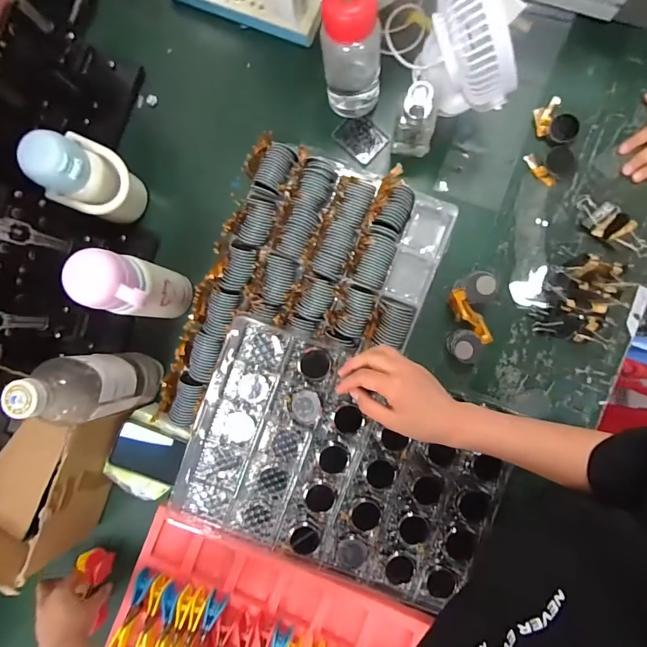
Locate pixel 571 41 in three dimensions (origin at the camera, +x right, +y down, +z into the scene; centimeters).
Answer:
(36.4, -41.5, 59.0)

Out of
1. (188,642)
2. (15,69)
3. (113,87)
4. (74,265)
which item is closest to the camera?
(74,265)

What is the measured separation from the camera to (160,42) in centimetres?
64.0

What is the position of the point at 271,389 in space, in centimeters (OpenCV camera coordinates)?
(-7.1, 9.0, 54.5)

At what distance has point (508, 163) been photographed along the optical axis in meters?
0.605

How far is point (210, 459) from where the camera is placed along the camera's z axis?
0.559 meters

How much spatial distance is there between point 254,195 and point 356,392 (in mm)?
333

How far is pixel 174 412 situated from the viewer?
1.956ft

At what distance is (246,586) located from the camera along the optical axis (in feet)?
2.011

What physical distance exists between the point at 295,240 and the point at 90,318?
321mm

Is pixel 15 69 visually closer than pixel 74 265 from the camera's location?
No

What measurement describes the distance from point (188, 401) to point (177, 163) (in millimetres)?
388

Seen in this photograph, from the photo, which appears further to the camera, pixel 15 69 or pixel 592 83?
pixel 592 83

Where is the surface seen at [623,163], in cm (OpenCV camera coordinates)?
(43.3, -23.1, 57.9)

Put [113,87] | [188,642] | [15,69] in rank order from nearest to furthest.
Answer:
1. [15,69]
2. [188,642]
3. [113,87]

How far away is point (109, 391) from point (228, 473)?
19.6 cm

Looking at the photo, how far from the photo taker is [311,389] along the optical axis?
54.8cm

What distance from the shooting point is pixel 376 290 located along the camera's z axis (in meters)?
0.588

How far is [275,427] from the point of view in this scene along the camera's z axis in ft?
1.840

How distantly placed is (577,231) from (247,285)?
48.7 centimetres

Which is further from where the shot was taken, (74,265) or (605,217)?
(605,217)

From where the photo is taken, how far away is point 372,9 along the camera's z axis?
476mm

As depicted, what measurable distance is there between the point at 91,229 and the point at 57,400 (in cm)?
25.7
